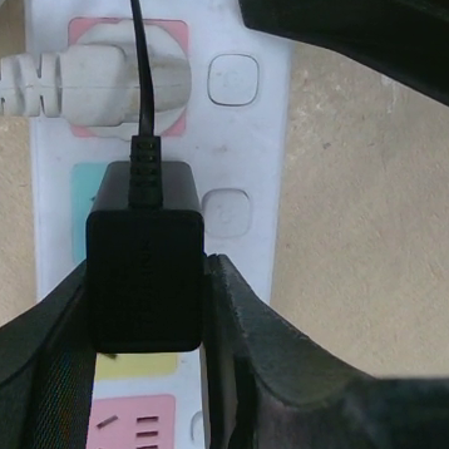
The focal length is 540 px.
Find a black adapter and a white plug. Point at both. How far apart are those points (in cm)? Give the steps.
Black adapter: at (144, 235), depth ≈ 11.7 cm
White plug: at (74, 84), depth ≈ 12.5 cm
Offset across the image ≈ 3.8 cm
Depth offset = 12.5 − 11.7 = 0.8 cm
Straight-line distance = √(offset across the image² + depth offset²) = √(3.8² + 0.8²) = 3.9 cm
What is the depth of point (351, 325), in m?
0.230
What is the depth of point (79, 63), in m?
0.125
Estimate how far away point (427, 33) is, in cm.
12.4
